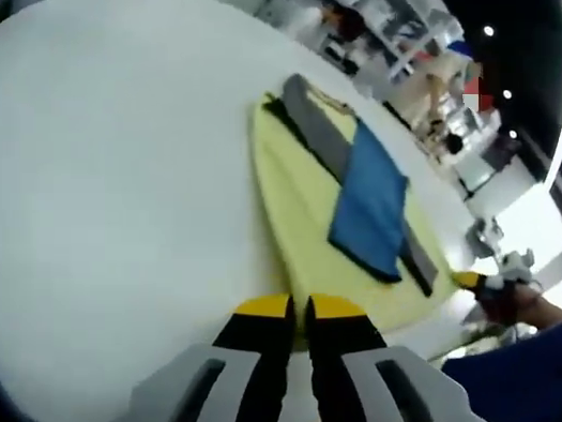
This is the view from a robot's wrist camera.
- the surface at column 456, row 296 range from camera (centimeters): 29.3
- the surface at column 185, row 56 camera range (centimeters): 21.7
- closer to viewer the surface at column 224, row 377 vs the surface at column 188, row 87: surface at column 224, row 377
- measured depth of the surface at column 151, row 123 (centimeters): 13.9
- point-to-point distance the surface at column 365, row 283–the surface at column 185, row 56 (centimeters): 31.6
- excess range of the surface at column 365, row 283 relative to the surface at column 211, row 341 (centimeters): 7.9
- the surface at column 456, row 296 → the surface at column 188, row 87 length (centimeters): 49.4
